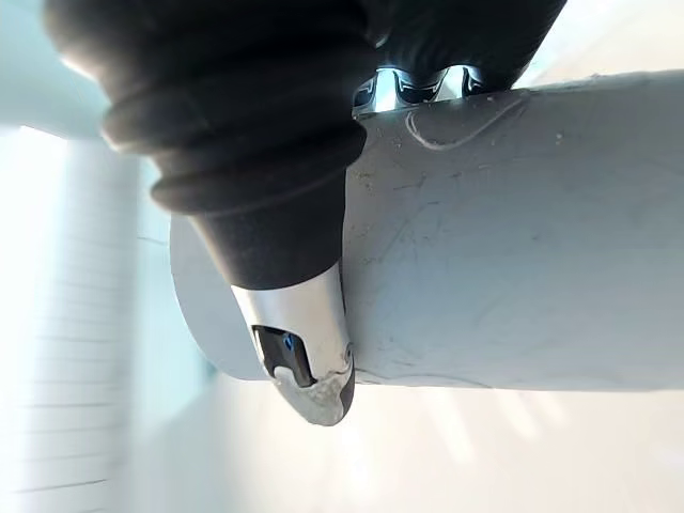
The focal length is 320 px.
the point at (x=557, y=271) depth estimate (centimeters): 7.8
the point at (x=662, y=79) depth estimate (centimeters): 7.4
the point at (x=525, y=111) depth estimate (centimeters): 8.1
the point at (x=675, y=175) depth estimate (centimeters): 7.0
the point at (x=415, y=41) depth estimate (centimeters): 7.4
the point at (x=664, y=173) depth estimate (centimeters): 7.1
